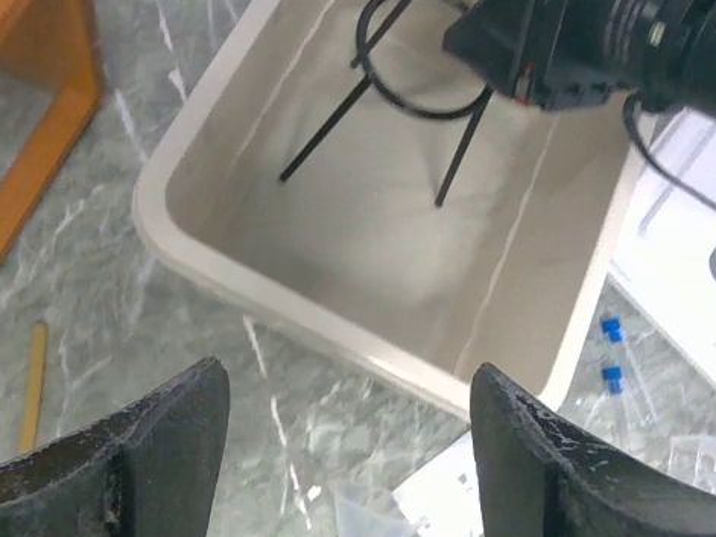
Which way, and how far, should the hand shift sideways to be centered on the beige tub at (x=423, y=289)?
1: right: 3.7 centimetres
2: left: 3.7 centimetres
1
How far does the arm still need to advance before the fingertips are even with the beige tub at (x=423, y=289)?
1: 33.3 centimetres
2: 20.8 centimetres
3: 8.1 centimetres
4: 13.0 centimetres
2
